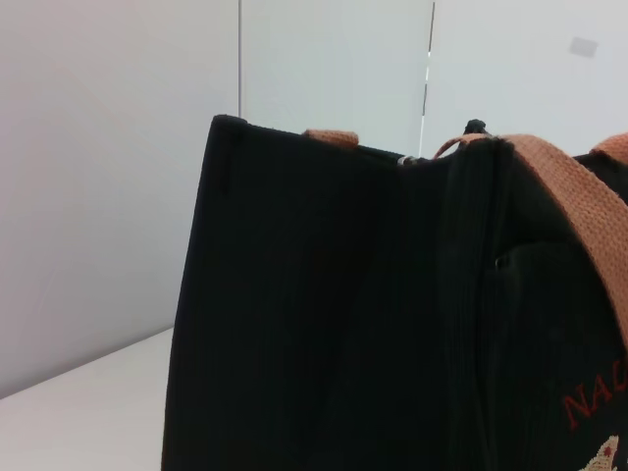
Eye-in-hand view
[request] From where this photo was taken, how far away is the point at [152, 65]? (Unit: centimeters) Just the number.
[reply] 48.2
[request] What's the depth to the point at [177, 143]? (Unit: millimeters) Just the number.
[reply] 525
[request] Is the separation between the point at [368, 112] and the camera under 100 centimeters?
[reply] yep
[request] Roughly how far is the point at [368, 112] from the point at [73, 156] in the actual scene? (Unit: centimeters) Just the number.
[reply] 42.1
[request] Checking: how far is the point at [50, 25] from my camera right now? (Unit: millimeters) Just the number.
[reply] 404
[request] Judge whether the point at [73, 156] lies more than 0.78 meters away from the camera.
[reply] nope
